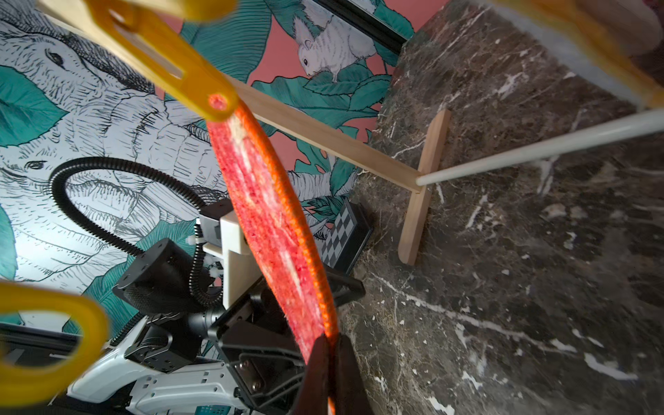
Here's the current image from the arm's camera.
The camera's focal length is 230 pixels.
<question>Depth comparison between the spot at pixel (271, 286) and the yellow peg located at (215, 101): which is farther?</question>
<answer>The spot at pixel (271, 286).</answer>
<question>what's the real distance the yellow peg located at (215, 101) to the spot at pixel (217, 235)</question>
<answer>140 mm.</answer>
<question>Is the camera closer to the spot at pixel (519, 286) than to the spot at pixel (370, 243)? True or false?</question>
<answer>True.</answer>
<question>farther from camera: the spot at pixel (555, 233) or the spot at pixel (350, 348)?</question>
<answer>The spot at pixel (555, 233).</answer>
